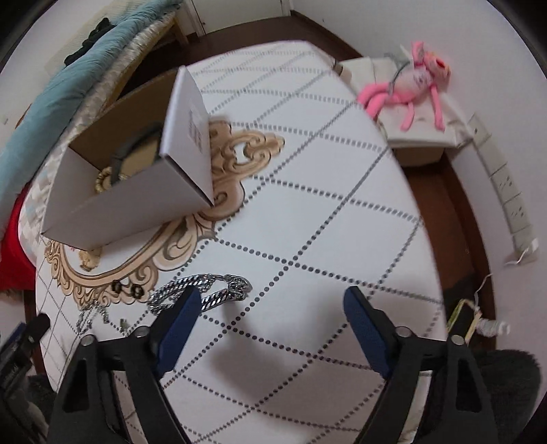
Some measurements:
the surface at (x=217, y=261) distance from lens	150mm.
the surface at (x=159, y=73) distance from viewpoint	1113mm.
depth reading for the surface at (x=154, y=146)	198mm.
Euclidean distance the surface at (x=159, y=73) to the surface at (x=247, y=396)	1890mm.
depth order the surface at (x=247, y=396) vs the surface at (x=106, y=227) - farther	The surface at (x=106, y=227).
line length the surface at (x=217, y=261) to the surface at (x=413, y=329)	153mm.
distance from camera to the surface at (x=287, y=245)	146mm.
